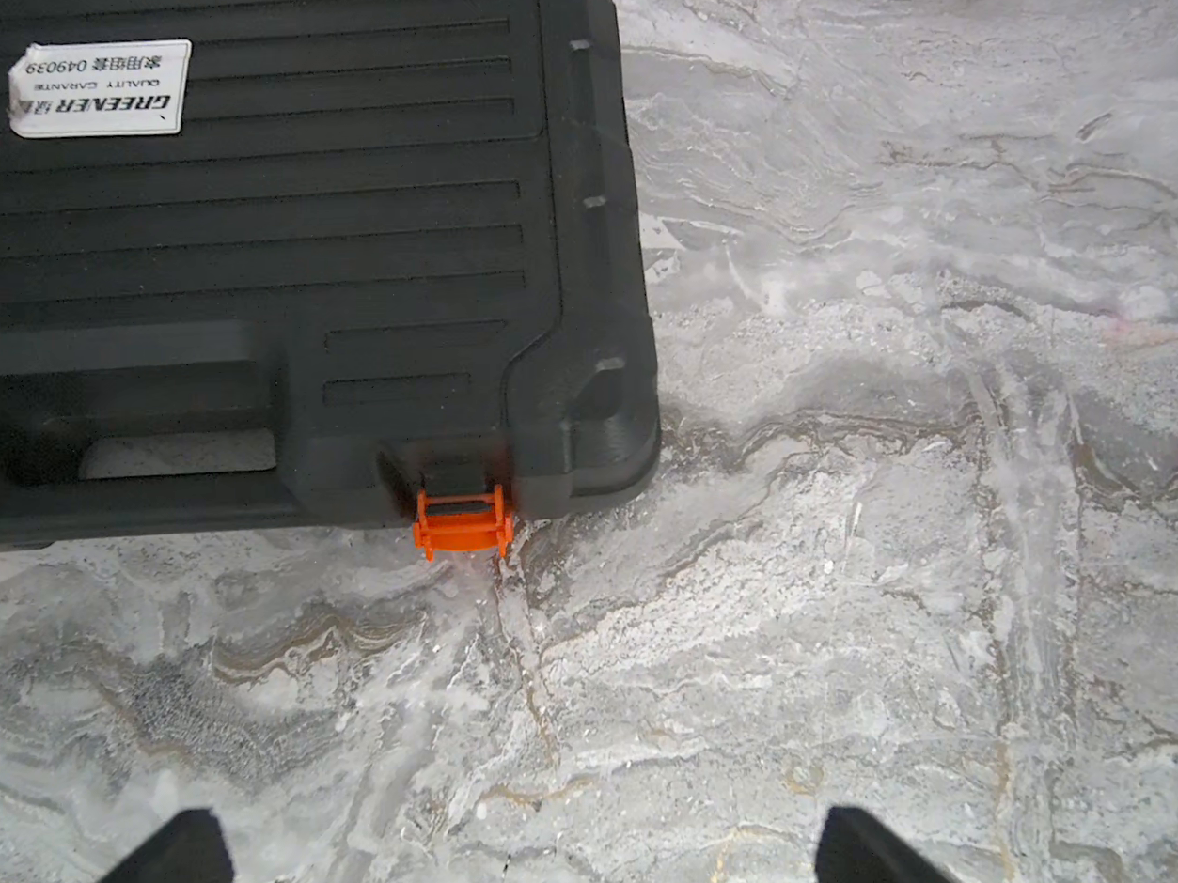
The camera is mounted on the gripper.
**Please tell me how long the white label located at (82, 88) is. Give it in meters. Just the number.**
0.066

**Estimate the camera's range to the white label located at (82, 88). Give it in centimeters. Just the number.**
23.4

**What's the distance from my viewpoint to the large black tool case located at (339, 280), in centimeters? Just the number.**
20.9

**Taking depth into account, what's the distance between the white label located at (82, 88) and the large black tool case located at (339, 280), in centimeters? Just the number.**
12.9

